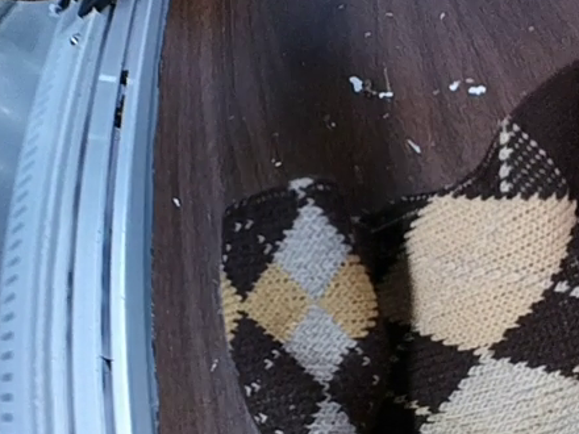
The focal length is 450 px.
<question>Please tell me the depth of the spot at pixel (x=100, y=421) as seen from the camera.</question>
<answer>Estimated at 5.9 in.</answer>
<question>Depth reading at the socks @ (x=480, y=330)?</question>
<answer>It's 3.2 in away.</answer>
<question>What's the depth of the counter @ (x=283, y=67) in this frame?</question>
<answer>Somewhere near 6.1 in.</answer>
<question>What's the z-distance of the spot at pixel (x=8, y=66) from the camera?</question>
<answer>15.7 in, roughly.</answer>
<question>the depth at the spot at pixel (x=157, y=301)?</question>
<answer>About 6.0 in.</answer>
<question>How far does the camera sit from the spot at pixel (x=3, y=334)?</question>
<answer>I'd estimate 8.4 in.</answer>
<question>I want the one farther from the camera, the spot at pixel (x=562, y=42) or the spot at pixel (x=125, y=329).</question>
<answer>The spot at pixel (x=125, y=329) is further away.</answer>
